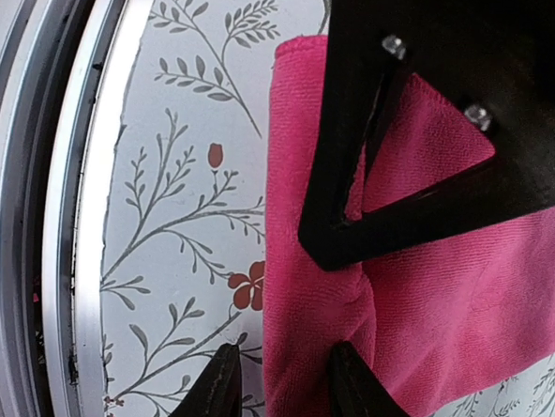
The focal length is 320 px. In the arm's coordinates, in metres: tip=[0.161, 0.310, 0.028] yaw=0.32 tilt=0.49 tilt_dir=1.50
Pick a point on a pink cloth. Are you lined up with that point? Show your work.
Pink cloth: at (446, 316)
Spot straight below the gripper: (285, 355)
Gap right in the picture ≈ 0.064 m
Gap up in the picture ≈ 0.002 m
Picture right, in the arm's axes = (cos(yaw), sin(yaw)) = (cos(0.32), sin(0.32)) = (0.949, 0.315)
Picture up, in the arm's axes = (-sin(yaw), cos(yaw)) = (-0.315, 0.949)
Move = gap right × picture right + gap up × picture up = 0.064 × (0.949, 0.315) + 0.002 × (-0.315, 0.949) = (0.060, 0.022) m
New position = tip + move = (0.161, 0.310) + (0.060, 0.022) = (0.221, 0.332) m
Length of the move = √(0.060² + 0.022²) = 0.064 m
Lined up (within 0.02 m)? 0.064 ≥ 0.02, so no
